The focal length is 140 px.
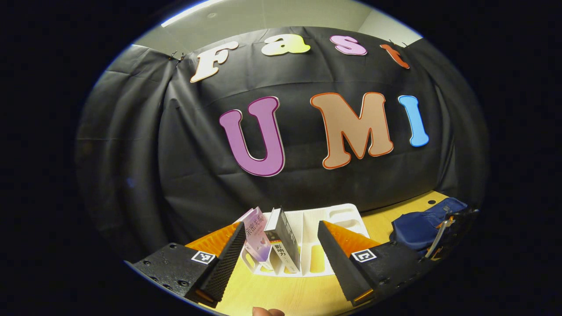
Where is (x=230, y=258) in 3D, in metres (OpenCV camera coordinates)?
(-0.040, 0.087, 0.078)

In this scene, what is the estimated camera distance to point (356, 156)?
1.702 feet

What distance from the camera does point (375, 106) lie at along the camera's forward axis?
1.537 ft

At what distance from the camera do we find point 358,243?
79mm

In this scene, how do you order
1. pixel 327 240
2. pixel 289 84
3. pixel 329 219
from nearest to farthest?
pixel 327 240, pixel 329 219, pixel 289 84

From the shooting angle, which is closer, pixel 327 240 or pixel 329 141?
pixel 327 240

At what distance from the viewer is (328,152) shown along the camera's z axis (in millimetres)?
533

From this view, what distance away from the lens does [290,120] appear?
1.772 ft

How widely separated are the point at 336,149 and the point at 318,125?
4.97 inches

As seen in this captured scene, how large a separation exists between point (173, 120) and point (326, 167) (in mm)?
798

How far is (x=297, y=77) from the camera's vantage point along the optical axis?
0.52 m

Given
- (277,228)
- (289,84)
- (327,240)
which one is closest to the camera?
(327,240)

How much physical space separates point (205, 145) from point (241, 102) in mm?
289

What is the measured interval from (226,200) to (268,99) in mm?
579

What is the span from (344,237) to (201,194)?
702 millimetres

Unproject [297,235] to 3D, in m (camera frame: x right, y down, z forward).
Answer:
(0.068, 0.347, 0.495)

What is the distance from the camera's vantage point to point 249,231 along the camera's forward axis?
0.37 metres

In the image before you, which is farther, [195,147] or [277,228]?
[195,147]

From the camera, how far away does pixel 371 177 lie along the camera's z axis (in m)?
0.53

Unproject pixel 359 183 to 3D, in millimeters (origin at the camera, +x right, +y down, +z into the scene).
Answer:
(345, 118, 540)

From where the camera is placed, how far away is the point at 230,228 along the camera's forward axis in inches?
4.74

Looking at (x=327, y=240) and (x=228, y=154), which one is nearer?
(x=327, y=240)

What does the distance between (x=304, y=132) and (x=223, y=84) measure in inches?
19.69
